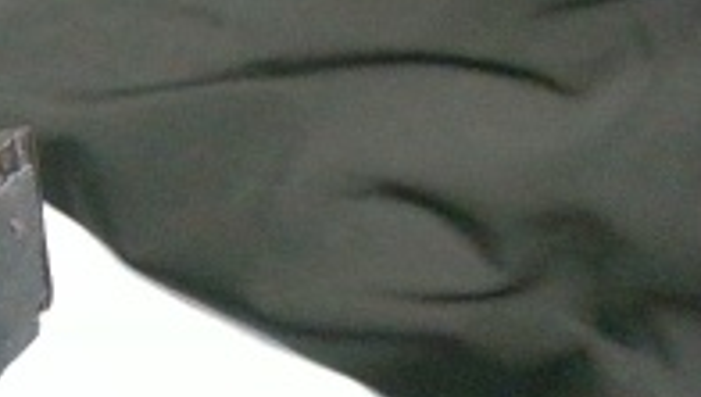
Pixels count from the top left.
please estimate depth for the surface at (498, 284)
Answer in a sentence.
The z-distance from the camera to the surface at (498, 284) is 7.1 inches.
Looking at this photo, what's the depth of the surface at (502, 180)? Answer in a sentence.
Measured from the camera, the surface at (502, 180) is 7.8 inches away.
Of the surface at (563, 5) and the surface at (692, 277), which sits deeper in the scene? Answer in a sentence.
For the surface at (563, 5) versus the surface at (692, 277), the deeper object is the surface at (563, 5).
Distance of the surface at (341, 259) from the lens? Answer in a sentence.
Measured from the camera, the surface at (341, 259) is 7.1 inches away.
